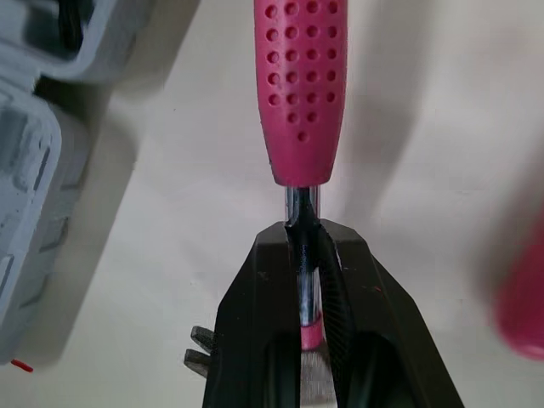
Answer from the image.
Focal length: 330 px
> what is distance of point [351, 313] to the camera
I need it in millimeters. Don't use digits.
Sixty-one millimetres
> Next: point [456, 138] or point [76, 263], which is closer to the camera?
Point [456, 138]
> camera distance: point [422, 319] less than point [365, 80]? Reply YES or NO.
YES
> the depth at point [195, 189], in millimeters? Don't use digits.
One hundred twenty millimetres
